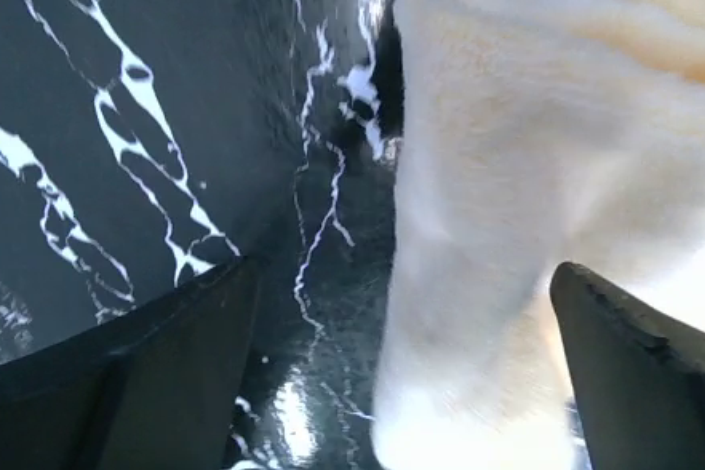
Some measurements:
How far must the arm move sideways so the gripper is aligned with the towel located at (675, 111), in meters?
0.059 m to the right
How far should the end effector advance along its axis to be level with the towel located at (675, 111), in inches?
0.8 in
